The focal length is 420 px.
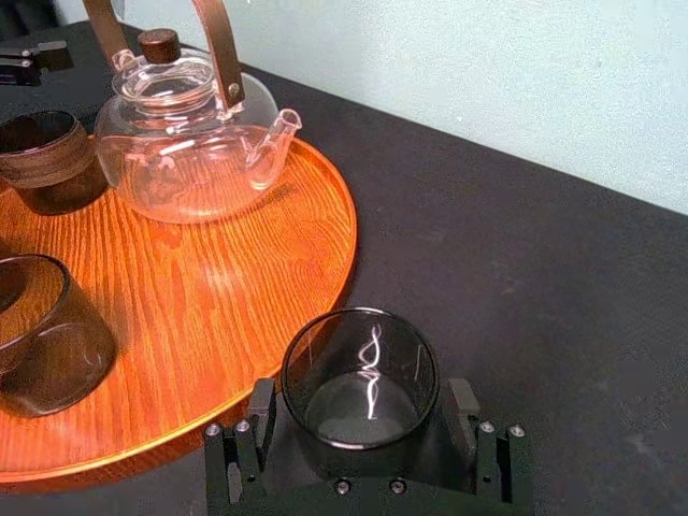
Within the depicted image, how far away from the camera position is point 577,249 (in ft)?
0.972

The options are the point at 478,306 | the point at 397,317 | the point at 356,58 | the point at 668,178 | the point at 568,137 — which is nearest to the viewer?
the point at 397,317

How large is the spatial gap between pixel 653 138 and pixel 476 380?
9.32 inches

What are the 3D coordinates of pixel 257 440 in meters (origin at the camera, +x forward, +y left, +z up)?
(0.153, 0.032, -0.064)

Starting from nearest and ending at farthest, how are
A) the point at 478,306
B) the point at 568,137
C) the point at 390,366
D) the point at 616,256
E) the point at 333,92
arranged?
the point at 390,366, the point at 478,306, the point at 616,256, the point at 568,137, the point at 333,92

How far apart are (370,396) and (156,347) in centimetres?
13.0

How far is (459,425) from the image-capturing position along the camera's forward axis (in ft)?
0.520

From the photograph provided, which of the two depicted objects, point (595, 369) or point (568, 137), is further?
point (568, 137)

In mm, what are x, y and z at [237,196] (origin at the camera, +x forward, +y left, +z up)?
(311, 81, 50)

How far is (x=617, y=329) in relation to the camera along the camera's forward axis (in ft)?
0.818

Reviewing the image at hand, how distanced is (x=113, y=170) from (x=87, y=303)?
0.122 metres

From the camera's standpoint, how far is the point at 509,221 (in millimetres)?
320

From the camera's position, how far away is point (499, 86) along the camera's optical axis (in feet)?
1.197

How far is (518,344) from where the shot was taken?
0.245 m

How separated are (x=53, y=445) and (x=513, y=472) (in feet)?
0.715

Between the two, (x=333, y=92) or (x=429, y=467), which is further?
(x=333, y=92)

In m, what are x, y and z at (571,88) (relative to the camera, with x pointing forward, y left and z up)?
(0.329, -0.176, 0.138)

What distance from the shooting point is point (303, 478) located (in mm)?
201

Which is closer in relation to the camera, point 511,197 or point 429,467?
point 429,467

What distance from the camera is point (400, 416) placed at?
0.219m

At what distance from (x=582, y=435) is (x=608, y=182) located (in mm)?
235

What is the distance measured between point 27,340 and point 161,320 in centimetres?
8.0

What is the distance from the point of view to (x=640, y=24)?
280 millimetres
